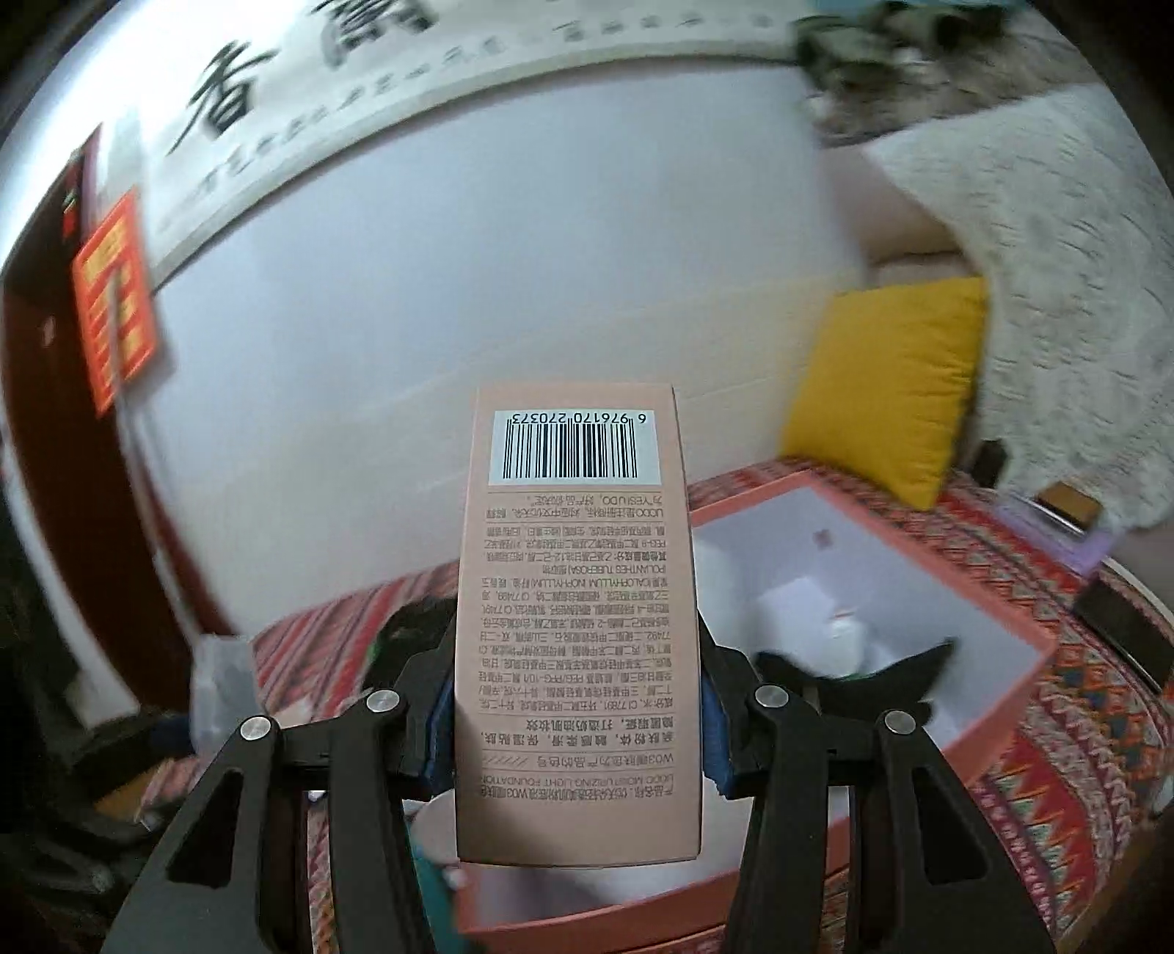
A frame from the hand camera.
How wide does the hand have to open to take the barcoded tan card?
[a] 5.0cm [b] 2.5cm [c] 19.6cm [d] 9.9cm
a
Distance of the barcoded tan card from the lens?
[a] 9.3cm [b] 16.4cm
a
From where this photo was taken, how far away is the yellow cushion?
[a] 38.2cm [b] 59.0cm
b
